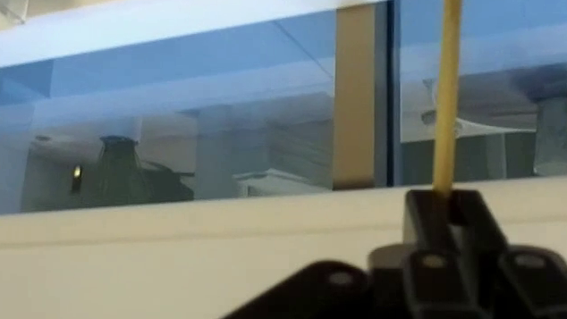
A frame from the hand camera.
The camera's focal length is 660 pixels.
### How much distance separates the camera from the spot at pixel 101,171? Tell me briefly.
In camera coordinates, the spot at pixel 101,171 has a depth of 133.9cm.

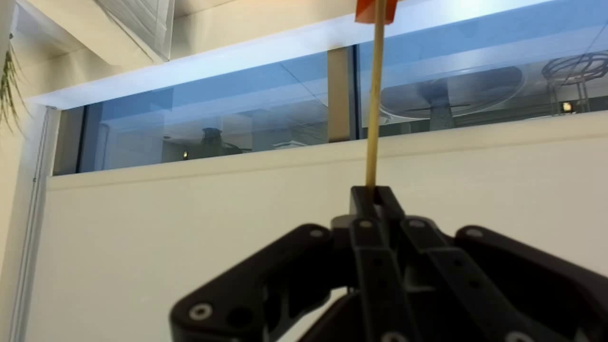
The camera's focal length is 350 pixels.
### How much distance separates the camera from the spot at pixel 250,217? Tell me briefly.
In camera coordinates, the spot at pixel 250,217 has a depth of 71.2cm.

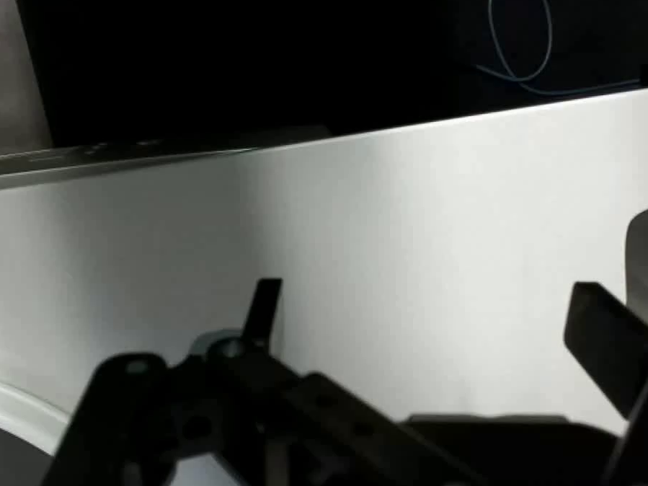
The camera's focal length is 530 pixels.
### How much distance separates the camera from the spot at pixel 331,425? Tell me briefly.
In camera coordinates, the spot at pixel 331,425 has a depth of 8.5cm.

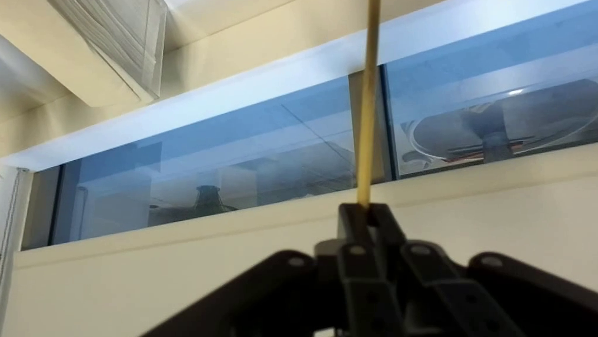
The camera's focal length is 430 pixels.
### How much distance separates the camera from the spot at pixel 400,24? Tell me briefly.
In camera coordinates, the spot at pixel 400,24 has a depth of 63.0cm.

